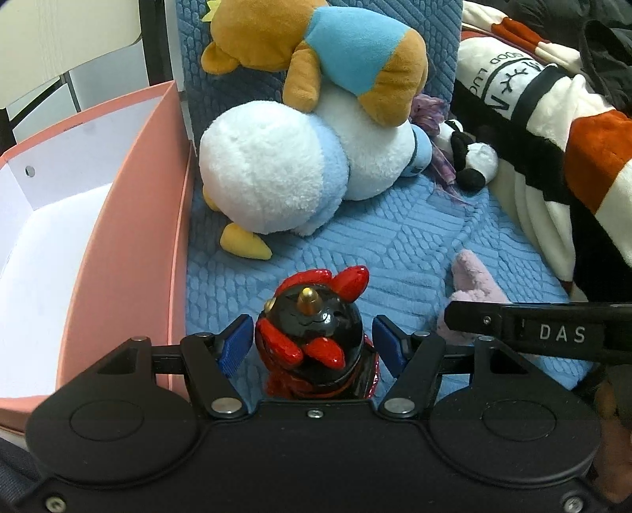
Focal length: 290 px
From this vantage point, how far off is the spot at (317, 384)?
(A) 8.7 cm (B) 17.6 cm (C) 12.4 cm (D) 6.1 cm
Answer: (C) 12.4 cm
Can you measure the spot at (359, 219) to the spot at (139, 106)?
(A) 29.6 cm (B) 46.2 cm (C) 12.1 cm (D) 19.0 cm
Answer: (A) 29.6 cm
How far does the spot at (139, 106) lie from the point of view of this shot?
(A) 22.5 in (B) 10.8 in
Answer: (B) 10.8 in
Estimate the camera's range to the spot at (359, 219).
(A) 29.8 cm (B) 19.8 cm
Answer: (A) 29.8 cm
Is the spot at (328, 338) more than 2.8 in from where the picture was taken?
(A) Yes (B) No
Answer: (A) Yes
